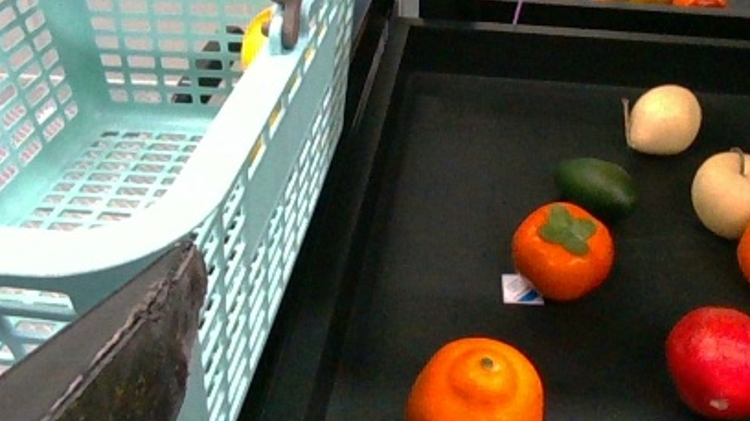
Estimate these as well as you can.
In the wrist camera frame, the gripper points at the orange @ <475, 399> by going down.
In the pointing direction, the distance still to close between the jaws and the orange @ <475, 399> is 0.230m.
